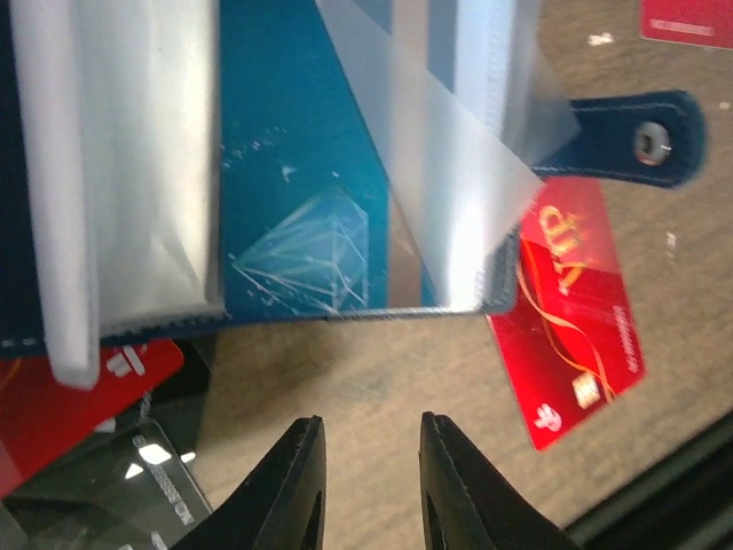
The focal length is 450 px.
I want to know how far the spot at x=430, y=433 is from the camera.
About 8.6cm
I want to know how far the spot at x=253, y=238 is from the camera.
About 9.6cm
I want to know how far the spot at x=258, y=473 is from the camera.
About 6.8cm
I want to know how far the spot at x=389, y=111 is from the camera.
About 10.2cm
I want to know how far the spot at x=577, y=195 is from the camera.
About 14.4cm
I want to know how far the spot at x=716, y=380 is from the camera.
About 18.1cm
